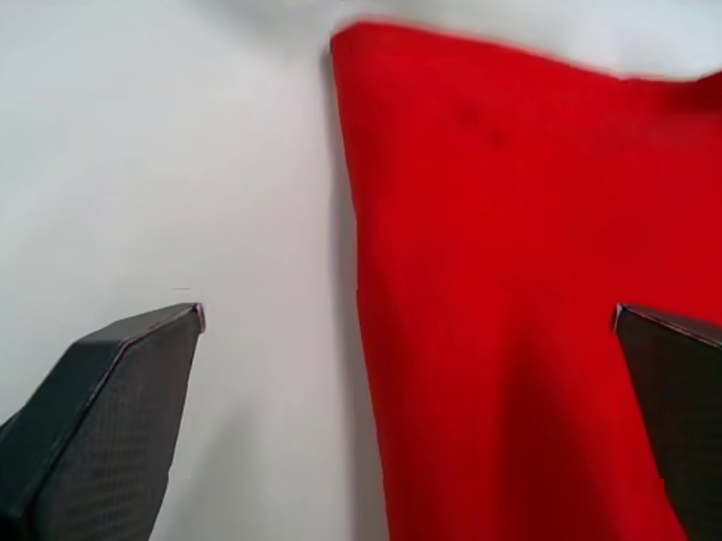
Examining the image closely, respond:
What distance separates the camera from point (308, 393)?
12.6 cm

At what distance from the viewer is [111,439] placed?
0.069 meters

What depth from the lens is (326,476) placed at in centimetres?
11.7

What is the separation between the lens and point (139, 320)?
0.089 meters

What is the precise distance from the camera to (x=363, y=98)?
183mm

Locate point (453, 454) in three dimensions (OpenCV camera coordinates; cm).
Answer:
(1.8, 3.6, 11.4)

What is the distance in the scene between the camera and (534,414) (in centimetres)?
11.9

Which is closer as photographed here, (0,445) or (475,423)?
(0,445)

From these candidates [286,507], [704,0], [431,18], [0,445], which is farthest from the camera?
[704,0]

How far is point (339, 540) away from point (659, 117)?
191 millimetres

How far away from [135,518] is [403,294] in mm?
77

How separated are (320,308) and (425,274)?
27 millimetres

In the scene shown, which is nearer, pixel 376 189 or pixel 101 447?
pixel 101 447

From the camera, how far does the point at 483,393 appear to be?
121 mm

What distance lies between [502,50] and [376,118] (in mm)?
74

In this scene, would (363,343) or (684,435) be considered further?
(363,343)

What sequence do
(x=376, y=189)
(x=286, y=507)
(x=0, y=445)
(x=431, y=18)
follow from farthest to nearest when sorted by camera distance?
1. (x=431, y=18)
2. (x=376, y=189)
3. (x=286, y=507)
4. (x=0, y=445)

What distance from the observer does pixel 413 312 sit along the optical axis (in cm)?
13.4

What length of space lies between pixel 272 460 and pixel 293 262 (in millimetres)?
51

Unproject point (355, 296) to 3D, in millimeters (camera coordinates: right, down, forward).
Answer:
(-1, 6, 144)

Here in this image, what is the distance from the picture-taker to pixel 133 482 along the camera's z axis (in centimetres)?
7.5

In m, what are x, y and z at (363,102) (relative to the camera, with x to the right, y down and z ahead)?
(0.001, -0.053, 0.182)

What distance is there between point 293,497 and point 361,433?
0.063ft
